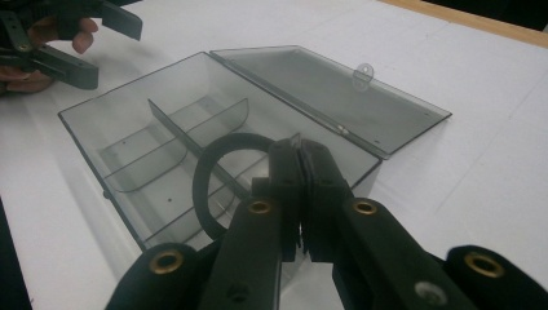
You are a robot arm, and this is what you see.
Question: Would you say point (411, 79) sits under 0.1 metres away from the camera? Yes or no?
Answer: no

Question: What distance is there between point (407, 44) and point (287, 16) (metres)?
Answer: Estimated: 0.167 metres.

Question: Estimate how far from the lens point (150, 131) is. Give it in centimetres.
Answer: Roughly 24.3 centimetres from the viewpoint.

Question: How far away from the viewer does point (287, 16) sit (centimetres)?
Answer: Its depth is about 39.7 centimetres.

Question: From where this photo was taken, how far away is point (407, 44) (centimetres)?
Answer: It's 33.2 centimetres away.

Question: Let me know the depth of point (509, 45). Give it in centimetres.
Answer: Estimated at 32.1 centimetres.

